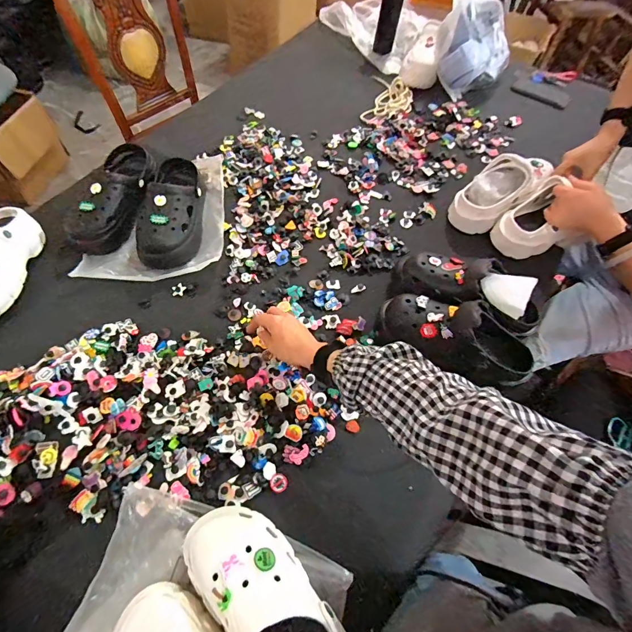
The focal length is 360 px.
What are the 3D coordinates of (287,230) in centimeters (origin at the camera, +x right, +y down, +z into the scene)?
(-6.3, -18.2, 77.4)

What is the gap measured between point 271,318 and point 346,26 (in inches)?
43.56

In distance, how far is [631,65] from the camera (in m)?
0.755

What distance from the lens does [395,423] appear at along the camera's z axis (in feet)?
1.206

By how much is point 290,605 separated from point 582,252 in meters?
1.053

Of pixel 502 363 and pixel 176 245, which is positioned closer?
pixel 502 363

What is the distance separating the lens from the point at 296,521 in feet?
1.666

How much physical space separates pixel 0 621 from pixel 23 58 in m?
2.749

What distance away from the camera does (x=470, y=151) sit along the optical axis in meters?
0.957

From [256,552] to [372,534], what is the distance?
6.95 inches

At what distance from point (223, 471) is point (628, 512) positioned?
0.455 meters

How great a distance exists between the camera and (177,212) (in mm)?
677

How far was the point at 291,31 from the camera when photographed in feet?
6.737

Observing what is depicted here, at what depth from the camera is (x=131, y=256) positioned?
701mm

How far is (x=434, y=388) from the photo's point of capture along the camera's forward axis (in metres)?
0.360

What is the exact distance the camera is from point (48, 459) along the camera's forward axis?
50.7 centimetres

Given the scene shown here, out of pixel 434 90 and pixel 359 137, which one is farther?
pixel 434 90

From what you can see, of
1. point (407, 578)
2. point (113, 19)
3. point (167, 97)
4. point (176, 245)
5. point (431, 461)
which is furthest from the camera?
point (167, 97)

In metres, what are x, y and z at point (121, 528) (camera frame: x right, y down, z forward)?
(-0.261, 0.284, 0.469)

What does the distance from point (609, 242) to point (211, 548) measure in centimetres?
81.7

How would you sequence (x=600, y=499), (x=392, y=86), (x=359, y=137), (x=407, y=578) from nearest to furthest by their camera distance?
(x=600, y=499) < (x=407, y=578) < (x=359, y=137) < (x=392, y=86)

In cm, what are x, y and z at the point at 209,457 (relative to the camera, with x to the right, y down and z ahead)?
(-16.1, 21.2, 53.4)

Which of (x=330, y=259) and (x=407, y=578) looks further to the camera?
(x=330, y=259)
